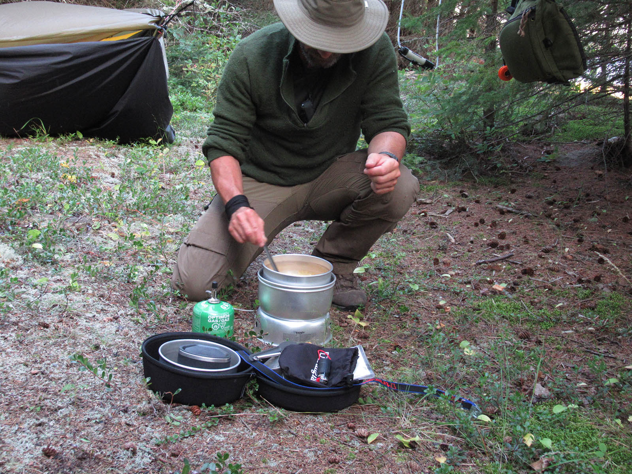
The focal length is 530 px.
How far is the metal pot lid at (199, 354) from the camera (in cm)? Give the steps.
Opposite edges: (158, 348), (241, 362)
Actual size ≈ 30.0 cm
Apparent size = sqrt((241 - 158)^2 + (362 - 348)^2) = 84 px
Depth = focal length * actual size / apparent size = 530 * 30.0 / 84 = 189.3 cm
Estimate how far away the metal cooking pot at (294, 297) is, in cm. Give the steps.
Opposite edges: (258, 293), (332, 298)
Actual size ≈ 32.6 cm
Apparent size = sqrt((332 - 258)^2 + (298 - 293)^2) = 74 px
Depth = focal length * actual size / apparent size = 530 * 32.6 / 74 = 233.5 cm
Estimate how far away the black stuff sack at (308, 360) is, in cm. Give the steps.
Opposite edges: (278, 362), (355, 368)
Actual size ≈ 27.9 cm
Apparent size = sqrt((355 - 278)^2 + (368 - 362)^2) = 77 px
Depth = focal length * actual size / apparent size = 530 * 27.9 / 77 = 192.0 cm
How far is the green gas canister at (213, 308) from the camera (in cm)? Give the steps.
Opposite edges: (214, 281), (214, 335)
Actual size ≈ 23.1 cm
Apparent size = 335 - 281 = 54 px
Depth = focal length * actual size / apparent size = 530 * 23.1 / 54 = 226.7 cm
